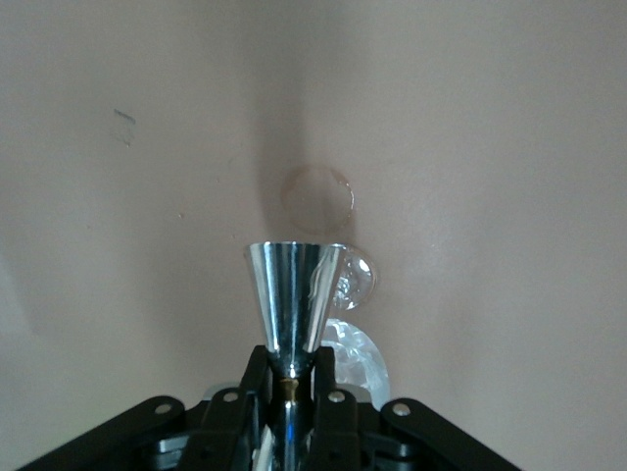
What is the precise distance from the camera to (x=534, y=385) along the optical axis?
0.381m

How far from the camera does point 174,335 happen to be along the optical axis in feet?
1.346

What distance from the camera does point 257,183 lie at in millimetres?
333

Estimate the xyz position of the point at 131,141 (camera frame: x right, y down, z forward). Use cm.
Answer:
(-16.3, -8.6, 33.2)

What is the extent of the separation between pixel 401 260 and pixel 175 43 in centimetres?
26.0

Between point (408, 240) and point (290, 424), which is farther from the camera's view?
point (408, 240)

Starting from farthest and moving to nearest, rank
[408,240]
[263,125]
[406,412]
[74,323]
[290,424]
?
[74,323]
[408,240]
[263,125]
[290,424]
[406,412]

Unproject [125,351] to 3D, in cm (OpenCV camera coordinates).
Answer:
(-21.7, 12.7, 42.8)

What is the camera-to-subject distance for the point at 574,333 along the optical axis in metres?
0.353

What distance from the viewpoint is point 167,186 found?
13.56 inches

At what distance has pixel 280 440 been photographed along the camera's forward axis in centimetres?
13.2

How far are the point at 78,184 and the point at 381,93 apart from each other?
28.7 centimetres

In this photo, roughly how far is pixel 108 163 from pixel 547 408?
0.496 m

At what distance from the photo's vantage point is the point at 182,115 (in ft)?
1.043

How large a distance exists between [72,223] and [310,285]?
0.336m

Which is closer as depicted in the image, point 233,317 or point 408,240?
point 408,240

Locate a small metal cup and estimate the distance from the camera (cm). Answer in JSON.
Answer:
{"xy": [293, 295], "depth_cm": 13.5}

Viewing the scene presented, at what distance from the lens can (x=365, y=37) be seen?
28.0 cm
